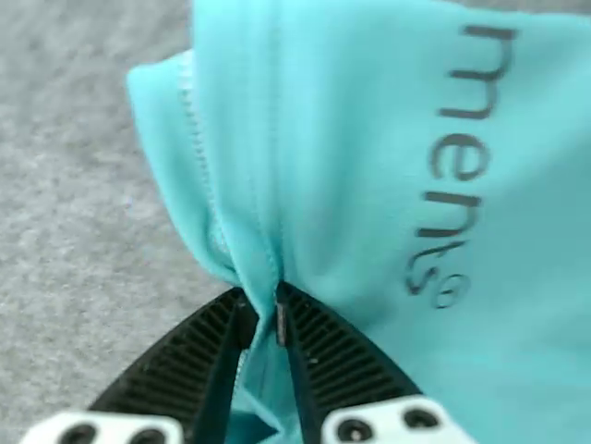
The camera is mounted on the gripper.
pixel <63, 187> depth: 0.11m
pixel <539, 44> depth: 0.09m
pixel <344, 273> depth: 0.12m
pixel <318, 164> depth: 0.11m
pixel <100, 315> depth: 0.13m
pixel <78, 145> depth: 0.11m
